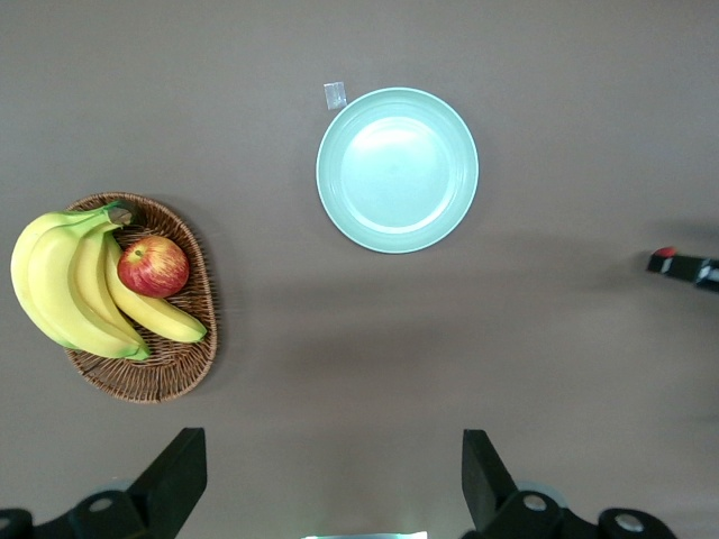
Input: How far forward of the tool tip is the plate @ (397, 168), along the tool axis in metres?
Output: Roughly 0.399 metres ahead of the tips.
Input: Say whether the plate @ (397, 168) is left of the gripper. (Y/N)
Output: N.
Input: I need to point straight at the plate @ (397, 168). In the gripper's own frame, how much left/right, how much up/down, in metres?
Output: The gripper should go 0.053 metres right and 0.160 metres up.
